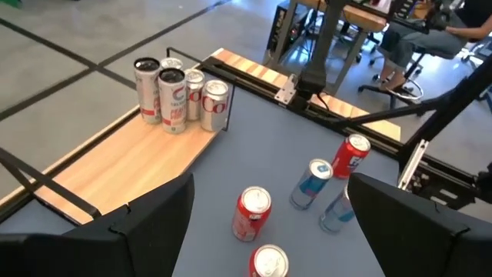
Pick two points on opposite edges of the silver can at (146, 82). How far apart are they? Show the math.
Real span ~ 16.2 cm
Edge pixels: (146, 57), (148, 123)
Span in pixels = sqrt((148 - 146)**2 + (123 - 57)**2) = 66 px
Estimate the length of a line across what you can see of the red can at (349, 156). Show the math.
Real span ~ 6.3 cm
Edge pixels: (339, 147), (358, 164)
Span in pixels = sqrt((358 - 339)**2 + (164 - 147)**2) = 25 px
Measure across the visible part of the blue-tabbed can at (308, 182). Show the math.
Real span ~ 4.8 cm
Edge pixels: (301, 178), (320, 190)
Span in pixels = sqrt((320 - 301)**2 + (190 - 178)**2) = 22 px
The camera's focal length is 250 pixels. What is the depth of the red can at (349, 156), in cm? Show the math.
Distance from the camera = focal length * real span / span in pixels = 250 * 6.3 / 25 = 63.0 cm
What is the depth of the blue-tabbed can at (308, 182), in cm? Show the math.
Distance from the camera = focal length * real span / span in pixels = 250 * 4.8 / 22 = 54.5 cm
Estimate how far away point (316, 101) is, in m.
0.905
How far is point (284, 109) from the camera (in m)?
0.853
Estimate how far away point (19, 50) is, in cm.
204.4
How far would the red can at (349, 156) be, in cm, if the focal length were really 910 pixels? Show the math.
Distance from the camera = focal length * real span / span in pixels = 910 * 6.3 / 25 = 229.3 cm
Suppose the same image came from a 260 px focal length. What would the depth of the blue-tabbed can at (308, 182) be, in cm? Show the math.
Distance from the camera = focal length * real span / span in pixels = 260 * 4.8 / 22 = 56.7 cm
